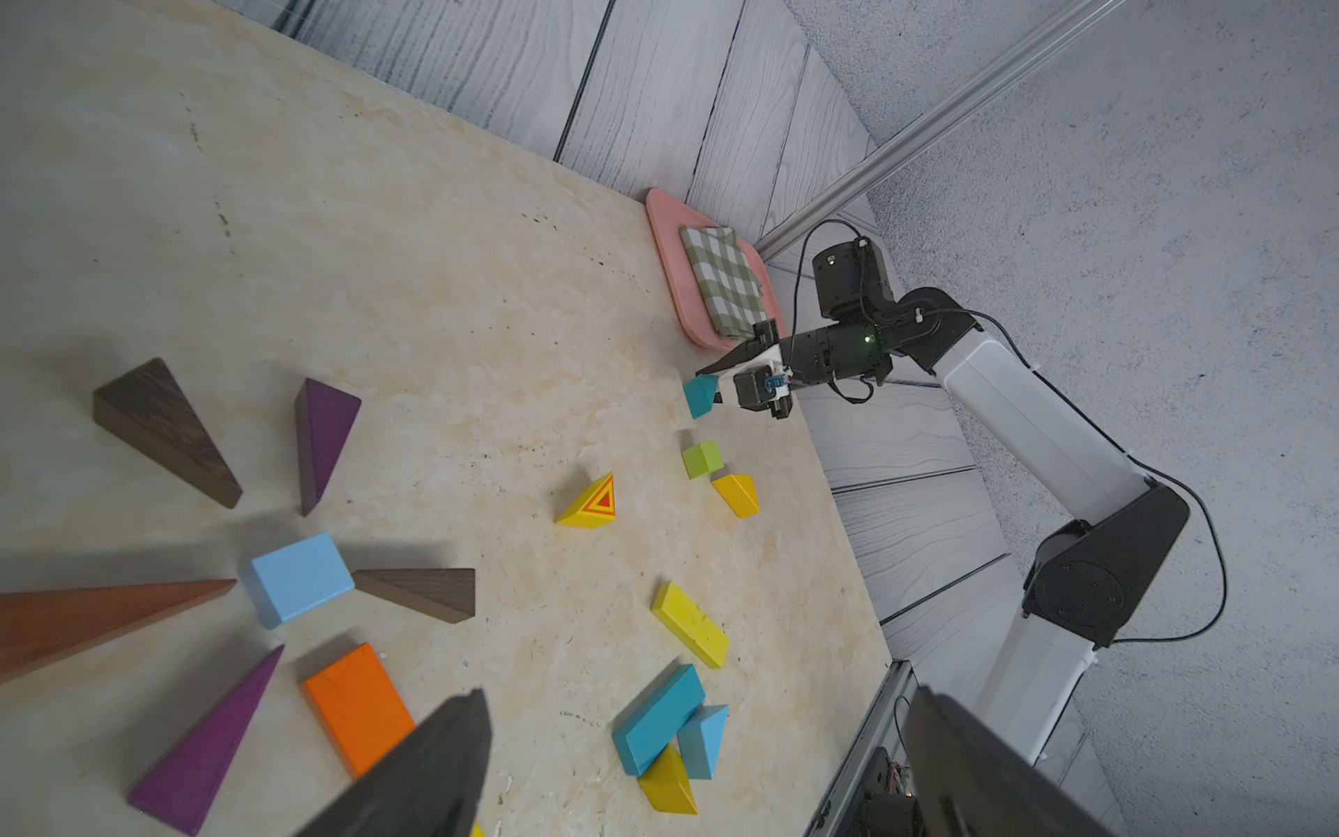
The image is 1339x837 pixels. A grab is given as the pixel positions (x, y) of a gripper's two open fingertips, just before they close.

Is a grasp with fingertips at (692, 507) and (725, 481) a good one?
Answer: No

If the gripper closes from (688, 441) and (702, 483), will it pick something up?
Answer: Yes

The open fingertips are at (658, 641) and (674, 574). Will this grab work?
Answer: Yes

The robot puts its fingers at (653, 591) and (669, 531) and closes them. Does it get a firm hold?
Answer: No

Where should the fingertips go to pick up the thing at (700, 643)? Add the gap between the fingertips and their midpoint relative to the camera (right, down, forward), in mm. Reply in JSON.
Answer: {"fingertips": [[664, 656], [685, 578]], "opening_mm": 72, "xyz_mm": [-9, 143, 419]}

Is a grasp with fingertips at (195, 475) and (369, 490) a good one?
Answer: No

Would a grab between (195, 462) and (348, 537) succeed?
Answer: No

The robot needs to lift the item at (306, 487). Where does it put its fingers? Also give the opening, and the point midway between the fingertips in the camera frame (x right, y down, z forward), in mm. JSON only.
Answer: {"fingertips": [[262, 442], [354, 469]], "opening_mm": 41, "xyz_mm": [-200, 6, 250]}

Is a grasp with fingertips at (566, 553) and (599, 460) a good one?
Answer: Yes

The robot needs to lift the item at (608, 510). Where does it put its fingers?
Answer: [[573, 465], [598, 549]]

